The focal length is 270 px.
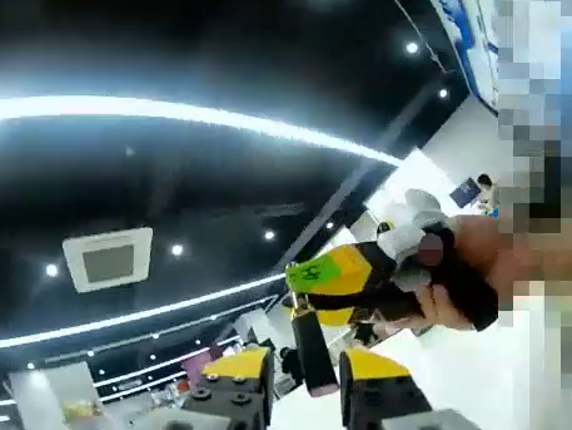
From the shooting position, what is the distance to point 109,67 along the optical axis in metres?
1.345

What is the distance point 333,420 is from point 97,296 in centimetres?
368.1

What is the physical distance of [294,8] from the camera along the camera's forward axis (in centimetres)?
165.7

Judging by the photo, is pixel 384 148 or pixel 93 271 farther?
pixel 384 148

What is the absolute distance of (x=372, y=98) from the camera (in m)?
2.933

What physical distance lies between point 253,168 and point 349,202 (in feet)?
7.967

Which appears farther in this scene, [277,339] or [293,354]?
[277,339]

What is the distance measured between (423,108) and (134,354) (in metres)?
7.358

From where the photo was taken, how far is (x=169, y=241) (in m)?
3.062

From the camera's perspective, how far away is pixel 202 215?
305.8cm

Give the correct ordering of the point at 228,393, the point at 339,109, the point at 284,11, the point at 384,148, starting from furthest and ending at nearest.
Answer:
the point at 384,148 → the point at 339,109 → the point at 284,11 → the point at 228,393

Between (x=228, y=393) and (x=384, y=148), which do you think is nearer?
(x=228, y=393)

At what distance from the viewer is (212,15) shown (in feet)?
4.761

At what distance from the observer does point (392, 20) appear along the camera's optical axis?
2.077m

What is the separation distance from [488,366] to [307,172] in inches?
135.51

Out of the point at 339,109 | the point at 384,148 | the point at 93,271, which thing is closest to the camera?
the point at 93,271

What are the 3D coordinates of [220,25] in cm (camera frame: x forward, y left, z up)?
(154.9, 50.8, 139.9)

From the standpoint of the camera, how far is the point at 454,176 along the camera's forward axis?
12.075ft

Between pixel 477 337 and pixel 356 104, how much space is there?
120.96 inches

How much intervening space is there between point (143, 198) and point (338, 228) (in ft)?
13.041

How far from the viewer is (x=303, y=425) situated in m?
0.457

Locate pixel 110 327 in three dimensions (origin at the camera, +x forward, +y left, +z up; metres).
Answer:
(3.638, 3.176, -1.948)

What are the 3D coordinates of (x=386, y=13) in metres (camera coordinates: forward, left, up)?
(1.978, -0.972, 2.090)
